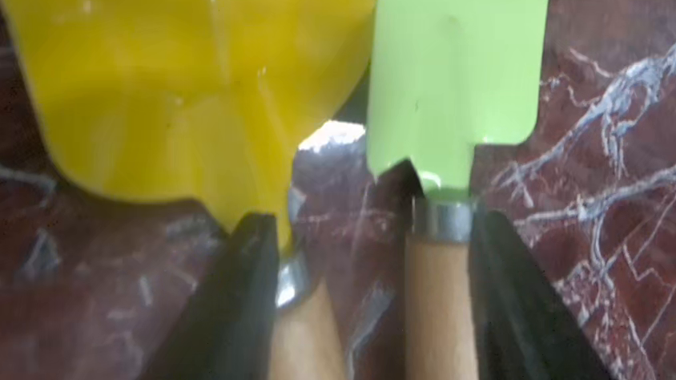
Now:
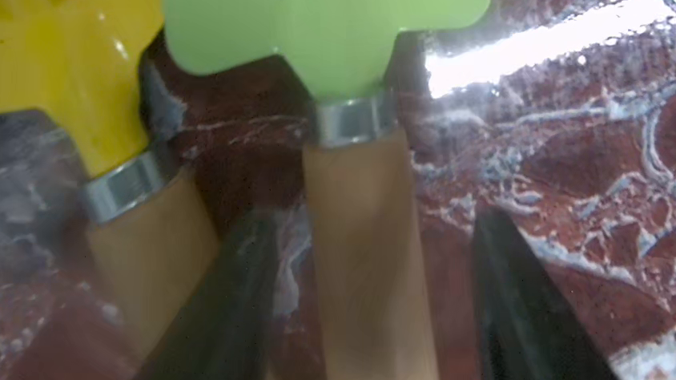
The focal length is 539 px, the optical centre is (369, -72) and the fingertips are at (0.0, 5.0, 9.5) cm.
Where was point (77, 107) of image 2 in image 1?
[250, 197]
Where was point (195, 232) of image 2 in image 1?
[331, 319]
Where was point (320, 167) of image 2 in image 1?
[440, 258]
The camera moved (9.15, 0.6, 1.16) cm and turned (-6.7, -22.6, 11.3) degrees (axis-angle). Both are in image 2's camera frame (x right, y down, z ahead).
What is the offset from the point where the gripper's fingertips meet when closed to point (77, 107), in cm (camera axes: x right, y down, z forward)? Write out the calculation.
In image 1: (250, 197)
Lens distortion: small
Without the rotation = (250, 197) rotated by (6.7, 22.6, -11.3) degrees = (512, 121)
Parallax in x = 512 - 77 = 435 px
Pixels from centre = 512 - 369 = 143 px
Depth = (focal length * move right - pixels from centre * move ahead) / parallax = (539 * 9.15 - 143 * 1.16) / 435 = (4931.85 - 165.88) / 435 = 4765.97 / 435 = 11.0 cm
Right of the camera ~ -6.0 cm
Down from the camera ~ 3.4 cm
Offset = (right, down, depth) - fingertips = (-6.0, 3.4, 11.0) - (0.0, 5.0, 9.5) = (-6.0, -1.6, 1.5) cm
Is that point where the fingertips would close? no
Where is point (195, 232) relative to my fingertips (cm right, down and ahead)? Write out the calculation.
In image 1: (331, 319)
Lens distortion: small
Without the rotation = (331, 319) rotated by (6.7, 22.6, -11.3) degrees = (617, 234)
Parallax in x = 617 - 195 = 422 px
Pixels from centre = 617 - 369 = 248 px
Depth = (focal length * move right - pixels from centre * move ahead) / parallax = (539 * 9.15 - 248 * 1.16) / 422 = (4931.85 - 287.68) / 422 = 4644.17 / 422 = 11.0 cm
Right of the camera ~ -3.6 cm
Down from the camera ~ 5.8 cm
Offset = (right, down, depth) - fingertips = (-3.6, 5.8, 11.0) - (0.0, 5.0, 9.5) = (-3.6, 0.8, 1.5) cm
Is that point where the fingertips would close? maybe
